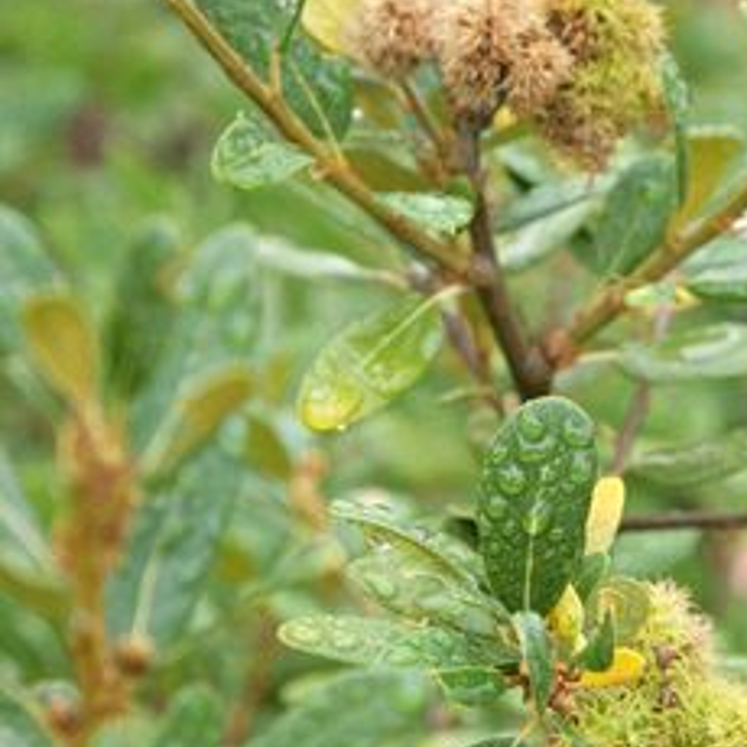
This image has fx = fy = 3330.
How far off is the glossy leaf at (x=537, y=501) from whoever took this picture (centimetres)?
46.9 cm.

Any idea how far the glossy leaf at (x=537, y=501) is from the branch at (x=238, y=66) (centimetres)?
8.1 cm.

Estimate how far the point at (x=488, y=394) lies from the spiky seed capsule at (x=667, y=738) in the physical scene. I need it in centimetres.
8.0 cm.

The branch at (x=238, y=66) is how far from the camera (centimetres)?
49.2 cm.

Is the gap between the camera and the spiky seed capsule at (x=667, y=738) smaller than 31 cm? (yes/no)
No.

